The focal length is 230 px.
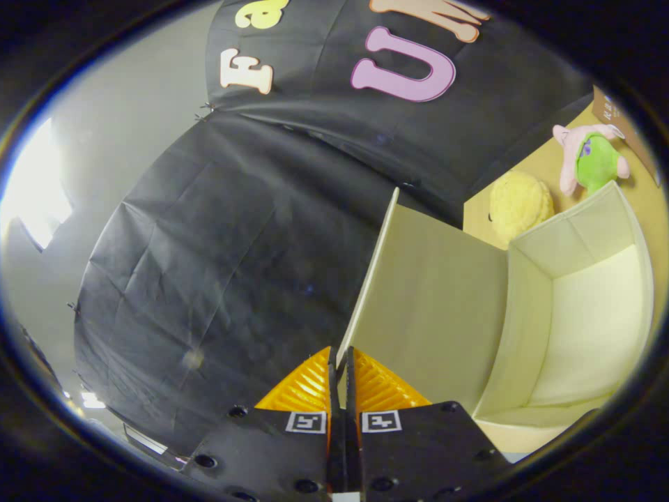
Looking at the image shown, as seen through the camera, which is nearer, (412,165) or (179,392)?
(179,392)

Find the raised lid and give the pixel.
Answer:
[428, 307]

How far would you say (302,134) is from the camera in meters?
0.839

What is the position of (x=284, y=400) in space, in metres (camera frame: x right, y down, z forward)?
(-0.024, 0.078, 0.081)

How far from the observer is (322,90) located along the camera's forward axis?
0.650 m

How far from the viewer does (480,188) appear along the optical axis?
0.710m

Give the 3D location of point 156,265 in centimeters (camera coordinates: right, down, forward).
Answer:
(-60.7, 5.0, 60.4)

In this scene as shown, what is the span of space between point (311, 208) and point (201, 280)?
452 millimetres

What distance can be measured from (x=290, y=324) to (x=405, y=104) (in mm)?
887

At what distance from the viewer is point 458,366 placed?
0.554ft

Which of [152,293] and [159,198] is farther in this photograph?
[159,198]

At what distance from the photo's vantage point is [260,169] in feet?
2.531

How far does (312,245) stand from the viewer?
0.723 meters

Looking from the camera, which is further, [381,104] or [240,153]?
[240,153]

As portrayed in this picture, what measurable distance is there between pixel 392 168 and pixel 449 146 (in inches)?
9.74

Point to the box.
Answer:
(589, 328)

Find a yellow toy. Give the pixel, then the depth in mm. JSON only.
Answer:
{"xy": [519, 206], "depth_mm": 342}

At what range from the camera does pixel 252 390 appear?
0.547m

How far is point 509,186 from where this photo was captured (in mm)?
370

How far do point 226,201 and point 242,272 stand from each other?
295 mm
